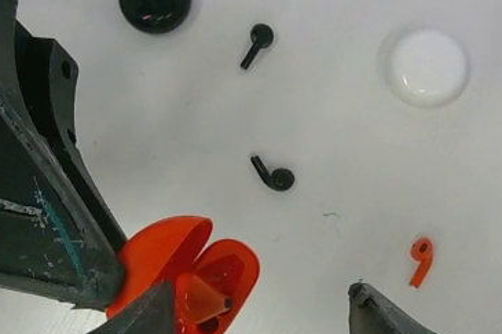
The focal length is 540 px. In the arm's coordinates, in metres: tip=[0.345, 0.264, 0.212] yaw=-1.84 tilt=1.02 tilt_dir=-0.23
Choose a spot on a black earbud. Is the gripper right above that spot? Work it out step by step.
Black earbud: pixel (278, 179)
Where the gripper would land: (285, 298)
Offset right in the picture ≈ -0.003 m
Offset up in the picture ≈ 0.076 m
Picture right, in the arm's axes = (cos(yaw), sin(yaw)) = (cos(-1.84), sin(-1.84)) = (-0.266, -0.964)
Picture up, in the arm's axes = (-sin(yaw), cos(yaw)) = (0.964, -0.266)
Move = offset right · picture right + offset up · picture up = -0.003 · (-0.266, -0.964) + 0.076 · (0.964, -0.266) = (0.074, -0.017) m
Goal = tip + move = (0.345, 0.264) + (0.074, -0.017) = (0.419, 0.247) m
Distance to move = √(0.074² + (-0.017)²) = 0.076 m
Lined up (within 0.02 m)? 0.076 ≥ 0.02, so no
